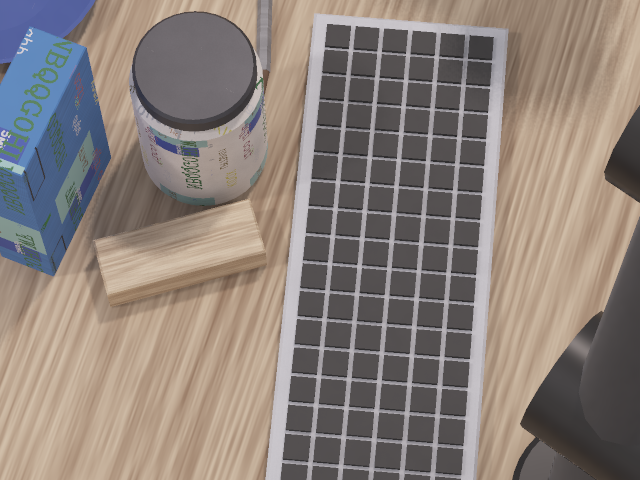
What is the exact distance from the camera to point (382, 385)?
1.511 m

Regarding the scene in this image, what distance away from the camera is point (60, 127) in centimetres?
144.2

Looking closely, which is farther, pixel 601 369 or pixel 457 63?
pixel 457 63

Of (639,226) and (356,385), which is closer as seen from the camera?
(639,226)

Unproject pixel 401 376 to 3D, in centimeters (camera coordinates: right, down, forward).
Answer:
(5.1, 8.6, 151.3)

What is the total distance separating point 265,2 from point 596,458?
18.49 inches

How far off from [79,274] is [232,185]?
4.52 inches

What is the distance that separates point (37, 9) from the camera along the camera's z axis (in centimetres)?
162.4

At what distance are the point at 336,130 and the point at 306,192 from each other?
0.154ft

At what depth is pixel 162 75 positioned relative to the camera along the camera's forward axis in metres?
1.466

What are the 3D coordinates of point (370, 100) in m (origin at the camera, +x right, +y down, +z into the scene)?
(0.033, -0.092, 1.583)

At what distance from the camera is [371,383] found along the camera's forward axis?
4.959ft

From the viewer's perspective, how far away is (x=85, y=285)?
1555mm

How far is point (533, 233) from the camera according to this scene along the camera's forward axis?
1.566 meters

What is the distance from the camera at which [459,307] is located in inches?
60.21

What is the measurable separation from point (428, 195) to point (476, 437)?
0.538 feet

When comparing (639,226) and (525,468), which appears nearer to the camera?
(639,226)
